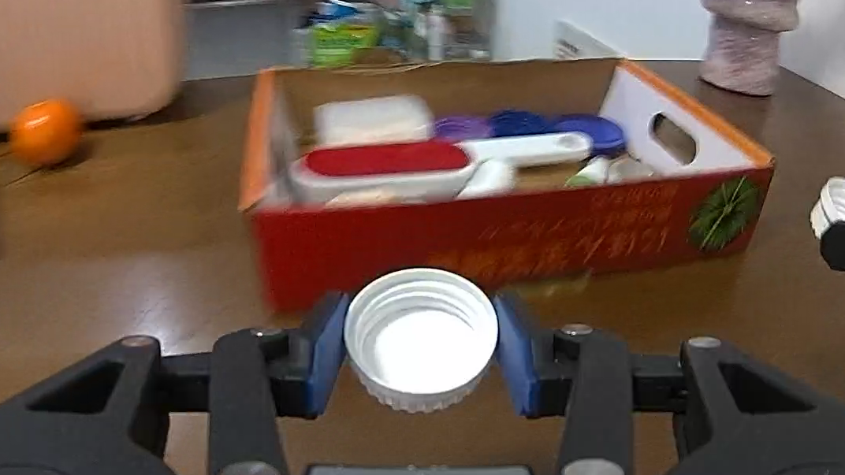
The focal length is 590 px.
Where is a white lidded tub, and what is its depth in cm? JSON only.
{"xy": [376, 117], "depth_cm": 45.8}
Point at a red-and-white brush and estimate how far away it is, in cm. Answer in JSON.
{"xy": [388, 167], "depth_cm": 40.9}
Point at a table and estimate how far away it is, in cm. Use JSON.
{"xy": [112, 297], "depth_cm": 31.0}
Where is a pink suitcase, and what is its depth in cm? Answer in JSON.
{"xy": [49, 5], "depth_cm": 45.2}
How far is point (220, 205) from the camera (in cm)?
41.2
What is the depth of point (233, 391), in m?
0.08
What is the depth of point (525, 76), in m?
0.51
